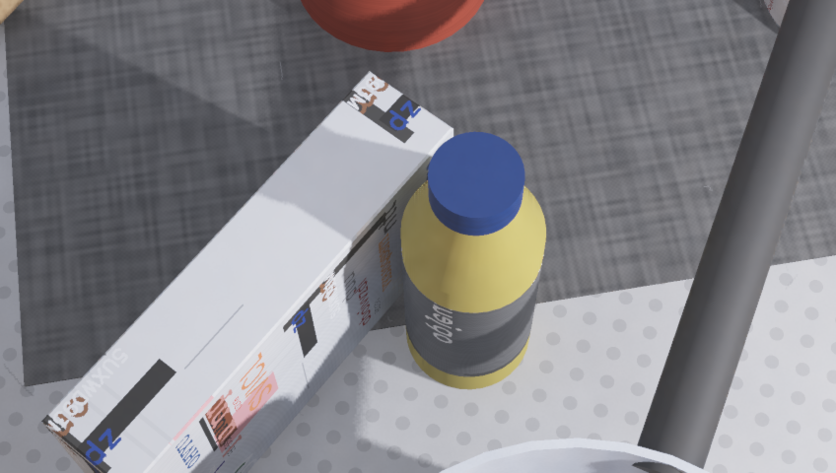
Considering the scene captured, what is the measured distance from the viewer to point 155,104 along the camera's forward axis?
60.6 centimetres

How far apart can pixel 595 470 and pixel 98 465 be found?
0.522 feet

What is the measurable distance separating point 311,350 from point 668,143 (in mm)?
184

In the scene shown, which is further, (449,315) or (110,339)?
(110,339)

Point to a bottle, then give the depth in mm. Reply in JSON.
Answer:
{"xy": [471, 262], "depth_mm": 456}

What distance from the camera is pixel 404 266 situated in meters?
0.49

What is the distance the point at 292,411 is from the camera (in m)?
0.54

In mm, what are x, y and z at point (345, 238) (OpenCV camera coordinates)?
(-24, 1, 479)

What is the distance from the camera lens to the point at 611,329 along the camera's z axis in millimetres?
562

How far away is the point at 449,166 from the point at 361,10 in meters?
0.17

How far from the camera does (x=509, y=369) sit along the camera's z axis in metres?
0.55

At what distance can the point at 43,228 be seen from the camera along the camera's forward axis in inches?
22.93

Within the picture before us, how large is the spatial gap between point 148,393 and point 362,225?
3.55 inches

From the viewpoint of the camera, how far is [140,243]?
0.58 meters

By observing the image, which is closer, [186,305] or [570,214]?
[186,305]

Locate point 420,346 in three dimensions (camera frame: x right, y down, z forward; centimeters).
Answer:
(0.1, 4.1, 53.1)

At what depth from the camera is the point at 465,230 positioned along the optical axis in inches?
17.40
